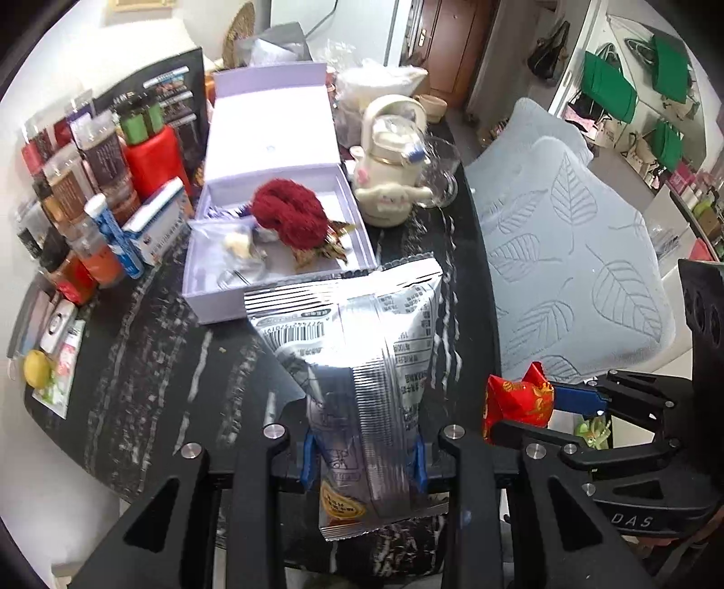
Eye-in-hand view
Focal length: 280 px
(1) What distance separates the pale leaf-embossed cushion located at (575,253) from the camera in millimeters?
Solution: 339 mm
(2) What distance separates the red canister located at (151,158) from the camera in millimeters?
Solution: 289 mm
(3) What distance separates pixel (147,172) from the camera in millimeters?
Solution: 300 mm
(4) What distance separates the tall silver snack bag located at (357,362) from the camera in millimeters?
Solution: 71 mm
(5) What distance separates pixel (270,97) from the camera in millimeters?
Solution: 398 mm
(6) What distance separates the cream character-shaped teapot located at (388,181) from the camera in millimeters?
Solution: 332 mm
